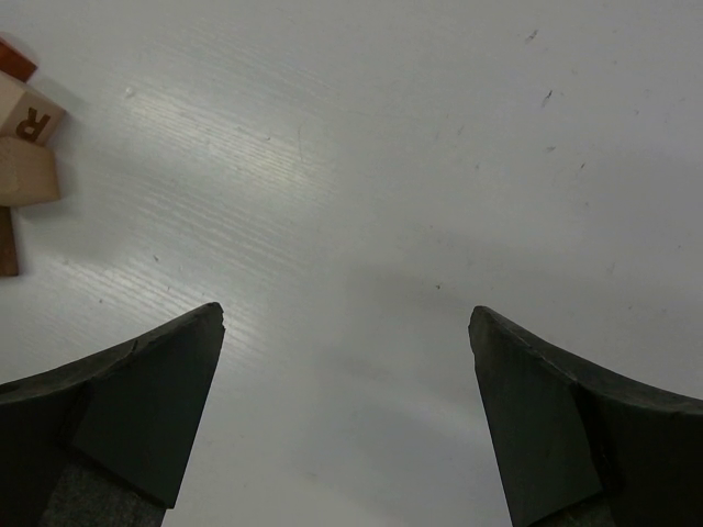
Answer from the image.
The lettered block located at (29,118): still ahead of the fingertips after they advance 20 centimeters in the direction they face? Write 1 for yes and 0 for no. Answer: 0
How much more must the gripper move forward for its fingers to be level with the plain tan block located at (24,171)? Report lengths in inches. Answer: 4.0 inches
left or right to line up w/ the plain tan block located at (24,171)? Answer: left
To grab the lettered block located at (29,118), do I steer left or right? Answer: left
